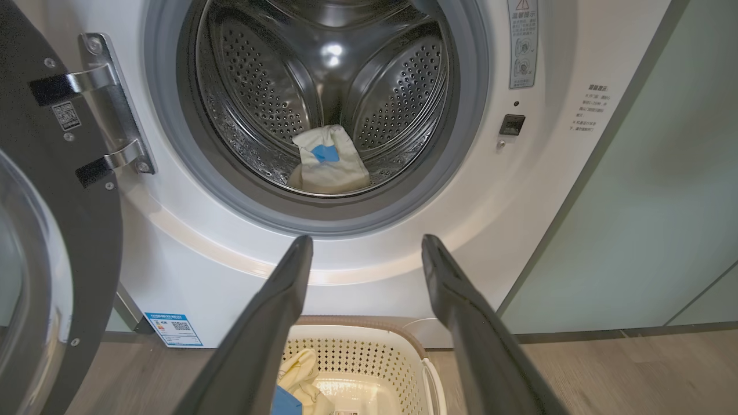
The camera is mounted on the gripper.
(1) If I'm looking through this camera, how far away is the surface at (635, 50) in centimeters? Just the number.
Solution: 23.5
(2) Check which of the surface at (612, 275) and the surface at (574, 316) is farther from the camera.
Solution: surface at (574, 316)
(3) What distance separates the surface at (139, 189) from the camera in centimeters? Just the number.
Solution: 31.8
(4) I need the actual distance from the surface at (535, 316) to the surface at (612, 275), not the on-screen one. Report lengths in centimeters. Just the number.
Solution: 14.2
